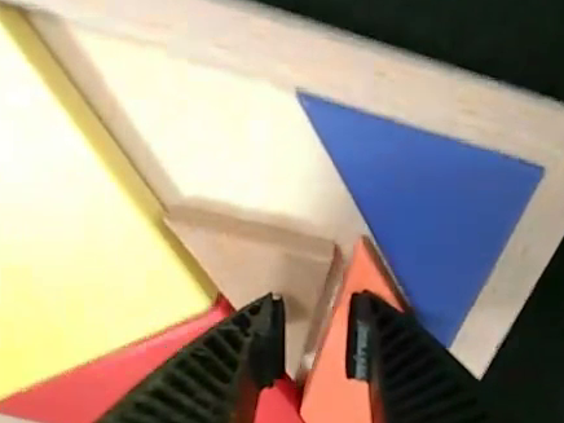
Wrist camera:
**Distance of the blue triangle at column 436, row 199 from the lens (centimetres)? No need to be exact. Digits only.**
12

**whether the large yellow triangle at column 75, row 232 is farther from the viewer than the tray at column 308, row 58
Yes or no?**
yes

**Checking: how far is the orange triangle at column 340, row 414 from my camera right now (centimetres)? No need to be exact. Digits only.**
14

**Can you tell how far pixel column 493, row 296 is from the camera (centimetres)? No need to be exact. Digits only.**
13

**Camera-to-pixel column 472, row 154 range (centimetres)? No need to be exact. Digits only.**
12

